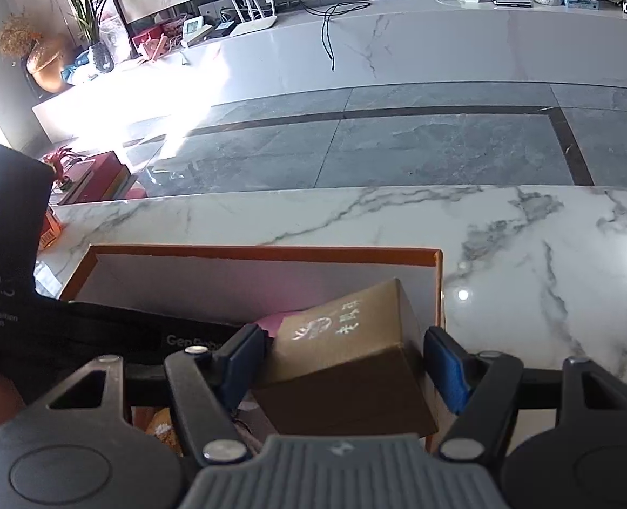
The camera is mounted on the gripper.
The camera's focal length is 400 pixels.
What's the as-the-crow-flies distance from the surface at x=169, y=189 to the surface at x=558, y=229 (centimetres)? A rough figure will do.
about 132 centimetres

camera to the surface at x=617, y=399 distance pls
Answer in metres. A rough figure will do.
about 0.06 metres

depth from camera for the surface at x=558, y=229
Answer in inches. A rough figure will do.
about 14 inches

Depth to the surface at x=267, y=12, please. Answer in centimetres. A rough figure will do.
about 152 centimetres

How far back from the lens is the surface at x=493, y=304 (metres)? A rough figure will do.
about 0.32 metres

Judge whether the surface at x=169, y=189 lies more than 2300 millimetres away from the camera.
no

